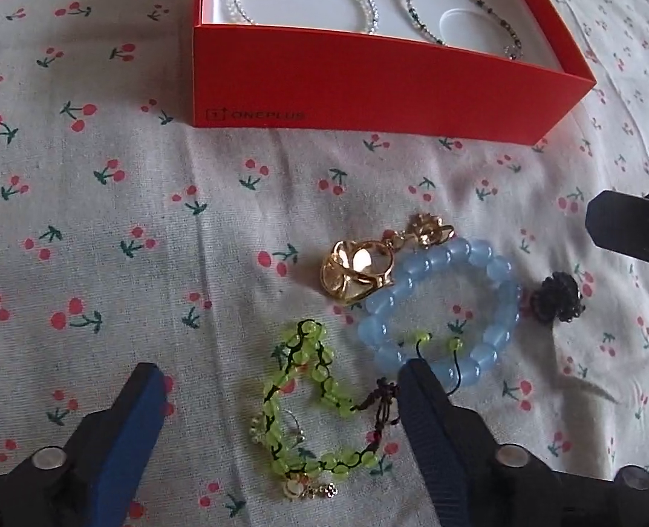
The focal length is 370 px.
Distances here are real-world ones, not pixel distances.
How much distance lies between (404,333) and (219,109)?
4.51 inches

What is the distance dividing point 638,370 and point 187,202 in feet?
0.740

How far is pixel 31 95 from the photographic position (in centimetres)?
15.0

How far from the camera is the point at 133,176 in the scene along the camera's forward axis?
0.508 ft

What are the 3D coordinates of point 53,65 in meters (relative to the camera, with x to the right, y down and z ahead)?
(-0.119, -0.088, 0.158)

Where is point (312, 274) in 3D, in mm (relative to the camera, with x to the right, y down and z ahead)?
(-5, 4, 169)

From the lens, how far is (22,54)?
154 millimetres

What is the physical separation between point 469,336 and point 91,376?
0.145m

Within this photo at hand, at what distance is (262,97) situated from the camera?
0.165m

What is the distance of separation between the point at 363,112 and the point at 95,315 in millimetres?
134

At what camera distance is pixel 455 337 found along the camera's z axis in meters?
0.174

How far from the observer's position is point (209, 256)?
0.517 feet

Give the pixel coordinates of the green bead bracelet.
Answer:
(306, 413)

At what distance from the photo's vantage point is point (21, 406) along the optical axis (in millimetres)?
123

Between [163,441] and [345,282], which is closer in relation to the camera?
[163,441]

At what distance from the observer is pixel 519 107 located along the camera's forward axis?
0.186m

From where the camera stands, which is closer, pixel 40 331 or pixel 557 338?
pixel 40 331
